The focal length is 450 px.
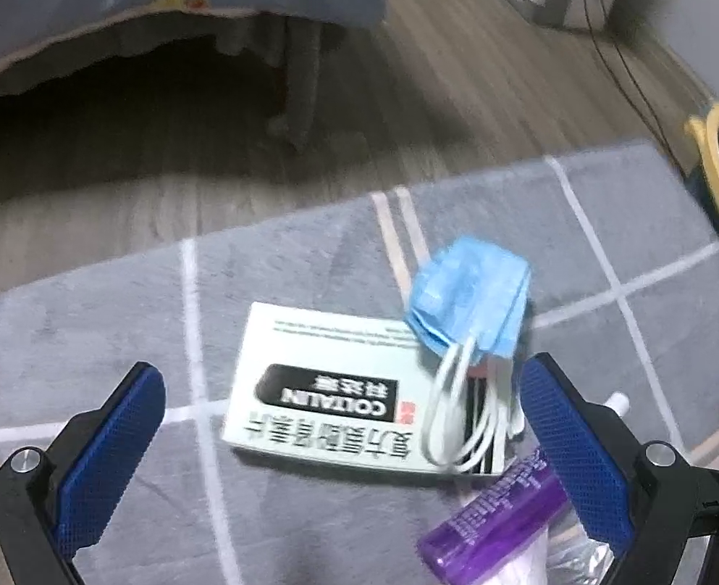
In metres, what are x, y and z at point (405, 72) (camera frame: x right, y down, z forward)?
(0.079, -0.366, 0.681)

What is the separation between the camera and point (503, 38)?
30.23 inches

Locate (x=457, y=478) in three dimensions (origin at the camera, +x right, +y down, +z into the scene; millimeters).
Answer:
(48, 91, 200)

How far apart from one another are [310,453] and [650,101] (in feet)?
3.09

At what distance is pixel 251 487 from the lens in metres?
0.19

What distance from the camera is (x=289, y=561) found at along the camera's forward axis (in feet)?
0.58

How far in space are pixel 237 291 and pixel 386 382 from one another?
0.311ft

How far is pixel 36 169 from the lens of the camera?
54.7cm

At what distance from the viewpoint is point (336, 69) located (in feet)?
2.22

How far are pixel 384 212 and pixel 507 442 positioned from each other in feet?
0.48

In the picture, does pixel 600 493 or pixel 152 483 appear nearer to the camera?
pixel 600 493

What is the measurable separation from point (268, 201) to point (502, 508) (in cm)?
46.5

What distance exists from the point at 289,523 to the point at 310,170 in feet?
1.54

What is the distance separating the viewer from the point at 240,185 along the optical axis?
55.4 centimetres

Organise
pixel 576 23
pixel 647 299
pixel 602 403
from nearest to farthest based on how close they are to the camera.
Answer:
1. pixel 602 403
2. pixel 647 299
3. pixel 576 23

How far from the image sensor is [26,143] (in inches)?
22.46

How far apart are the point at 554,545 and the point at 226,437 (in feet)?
0.55

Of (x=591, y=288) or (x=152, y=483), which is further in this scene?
(x=591, y=288)

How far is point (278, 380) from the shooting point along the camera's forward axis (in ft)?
0.65

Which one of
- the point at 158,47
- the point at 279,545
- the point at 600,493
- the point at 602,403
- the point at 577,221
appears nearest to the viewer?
the point at 600,493

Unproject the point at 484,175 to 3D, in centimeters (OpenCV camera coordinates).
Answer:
(8.3, -7.5, 27.9)

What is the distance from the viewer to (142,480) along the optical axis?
187 mm
